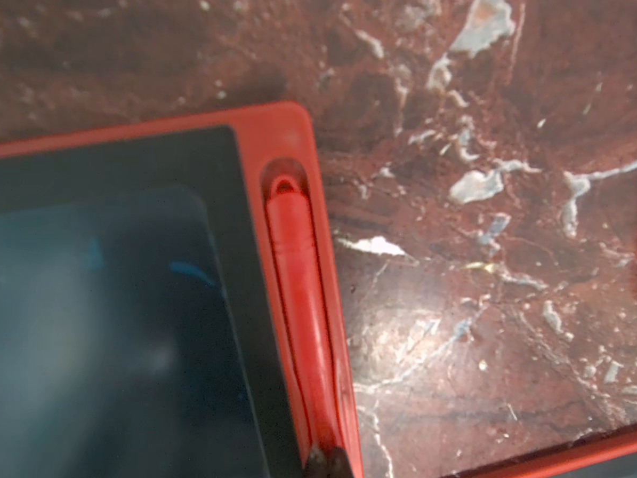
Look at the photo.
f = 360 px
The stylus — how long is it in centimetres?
6.5 centimetres.
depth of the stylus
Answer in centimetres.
8.1 centimetres.
